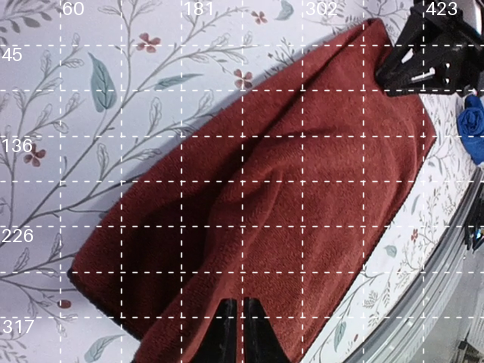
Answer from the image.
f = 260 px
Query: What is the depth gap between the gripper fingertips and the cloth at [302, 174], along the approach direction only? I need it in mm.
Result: Roughly 79 mm
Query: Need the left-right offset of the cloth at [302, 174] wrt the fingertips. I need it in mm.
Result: 38 mm to the right
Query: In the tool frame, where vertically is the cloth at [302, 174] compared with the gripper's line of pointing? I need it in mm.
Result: 23 mm up
